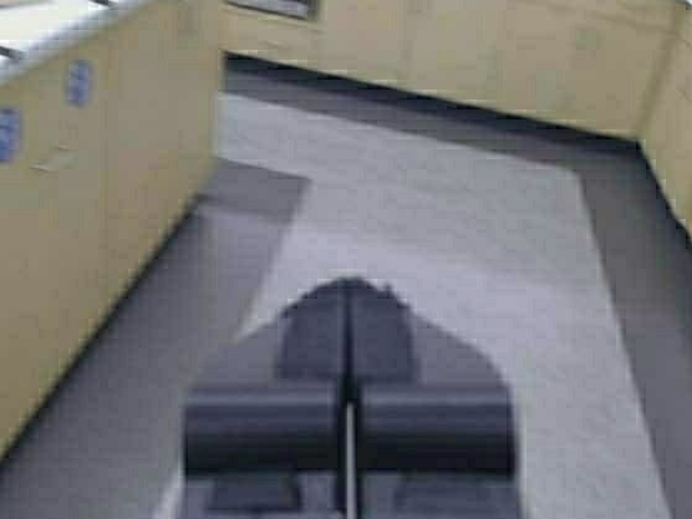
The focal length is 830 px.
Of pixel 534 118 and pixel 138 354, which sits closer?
pixel 138 354

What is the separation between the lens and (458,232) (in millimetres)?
2837

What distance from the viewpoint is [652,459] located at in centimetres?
196.7

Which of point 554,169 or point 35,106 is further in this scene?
point 554,169

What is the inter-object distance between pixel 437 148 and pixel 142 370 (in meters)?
1.863

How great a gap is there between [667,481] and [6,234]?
1527 millimetres

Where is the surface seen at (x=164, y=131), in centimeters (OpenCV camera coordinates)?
(-46.9, -33.3, 214.4)

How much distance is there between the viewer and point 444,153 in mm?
3396

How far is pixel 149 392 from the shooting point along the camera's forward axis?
1.889 metres

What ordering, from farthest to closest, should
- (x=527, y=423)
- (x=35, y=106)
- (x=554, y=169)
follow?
(x=554, y=169) → (x=527, y=423) → (x=35, y=106)

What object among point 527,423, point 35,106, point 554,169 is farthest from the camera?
point 554,169

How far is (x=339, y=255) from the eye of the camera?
8.438ft

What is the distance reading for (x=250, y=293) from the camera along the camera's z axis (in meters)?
2.315

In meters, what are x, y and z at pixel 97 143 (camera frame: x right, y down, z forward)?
(-0.511, -0.239, 1.704)

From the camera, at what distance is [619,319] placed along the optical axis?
249.9 cm

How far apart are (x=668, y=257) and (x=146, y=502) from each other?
207.8 centimetres

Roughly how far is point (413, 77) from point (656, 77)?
104.9cm

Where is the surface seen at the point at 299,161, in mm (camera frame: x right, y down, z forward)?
(-176, -372, 3111)

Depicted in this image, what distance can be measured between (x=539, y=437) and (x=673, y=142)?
67.35 inches

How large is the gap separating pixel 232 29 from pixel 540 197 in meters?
1.579

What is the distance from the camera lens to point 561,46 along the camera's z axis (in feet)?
11.620

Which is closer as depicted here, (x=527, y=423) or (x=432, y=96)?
(x=527, y=423)

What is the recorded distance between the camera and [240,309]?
223.6 centimetres
